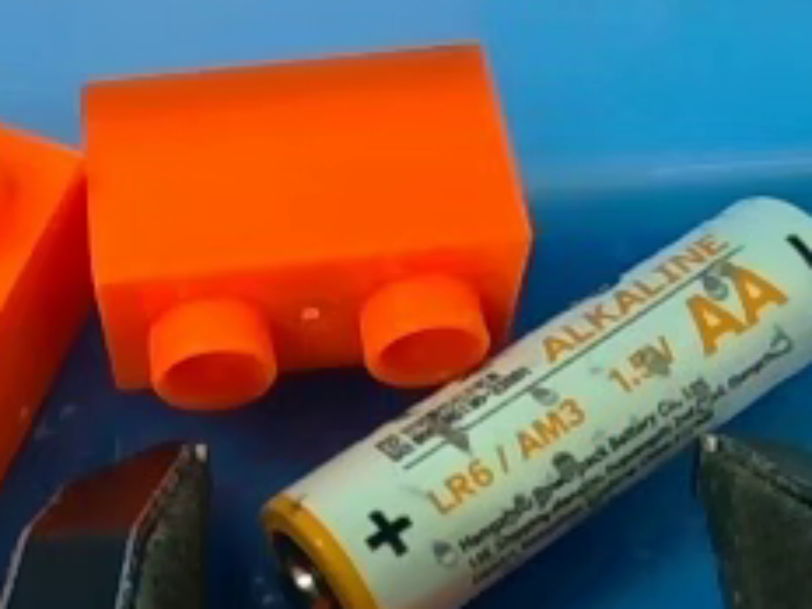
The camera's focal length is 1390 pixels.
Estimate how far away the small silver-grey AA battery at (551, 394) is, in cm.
10.2
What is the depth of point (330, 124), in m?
0.10
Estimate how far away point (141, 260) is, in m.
0.10
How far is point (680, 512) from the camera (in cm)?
11.0
